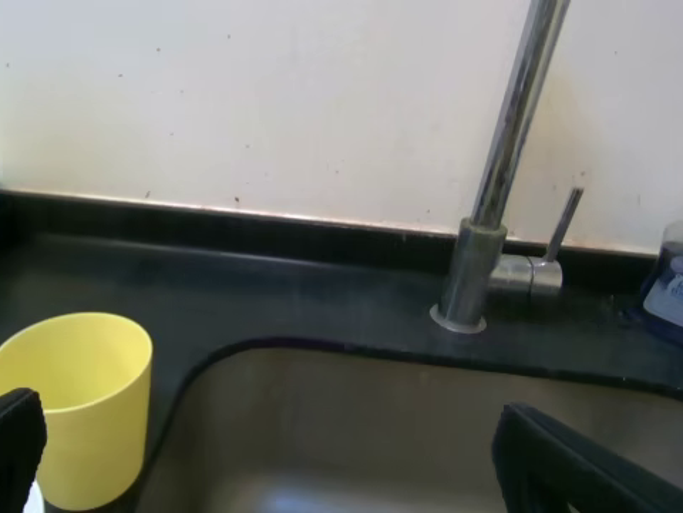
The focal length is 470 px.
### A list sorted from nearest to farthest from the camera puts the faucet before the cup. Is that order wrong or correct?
wrong

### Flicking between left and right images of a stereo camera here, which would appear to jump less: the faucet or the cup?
the faucet

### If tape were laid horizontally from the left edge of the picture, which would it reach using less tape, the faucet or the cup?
the cup

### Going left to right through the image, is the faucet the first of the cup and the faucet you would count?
no

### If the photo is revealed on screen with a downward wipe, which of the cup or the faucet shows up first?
the faucet

